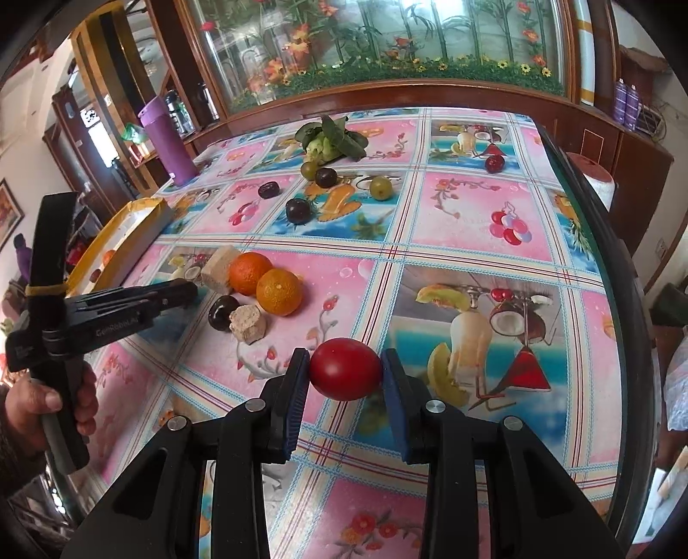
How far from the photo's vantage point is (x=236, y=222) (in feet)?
0.954

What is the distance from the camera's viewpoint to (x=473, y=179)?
24.9 centimetres

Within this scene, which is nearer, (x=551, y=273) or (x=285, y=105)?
(x=551, y=273)

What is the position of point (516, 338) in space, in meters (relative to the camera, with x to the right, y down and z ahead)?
(0.108, 0.032, 0.136)

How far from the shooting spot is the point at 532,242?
17.8 cm

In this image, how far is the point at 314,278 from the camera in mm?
205

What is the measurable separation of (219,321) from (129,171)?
2.598m

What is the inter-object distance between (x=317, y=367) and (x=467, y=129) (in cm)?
38.4

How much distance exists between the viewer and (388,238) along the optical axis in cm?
21.6

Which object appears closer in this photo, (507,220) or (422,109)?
(507,220)

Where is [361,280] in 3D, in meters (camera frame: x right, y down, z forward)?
(0.014, -0.005, 0.194)

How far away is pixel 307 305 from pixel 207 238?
7.31 inches

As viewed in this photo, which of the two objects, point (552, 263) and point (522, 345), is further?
point (552, 263)

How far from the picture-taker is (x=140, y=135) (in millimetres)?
1304

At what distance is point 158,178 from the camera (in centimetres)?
171.4

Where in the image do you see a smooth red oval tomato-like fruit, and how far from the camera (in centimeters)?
[345, 375], 10.6 centimeters

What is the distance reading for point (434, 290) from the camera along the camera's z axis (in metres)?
0.174

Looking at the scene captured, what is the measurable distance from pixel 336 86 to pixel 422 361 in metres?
1.286
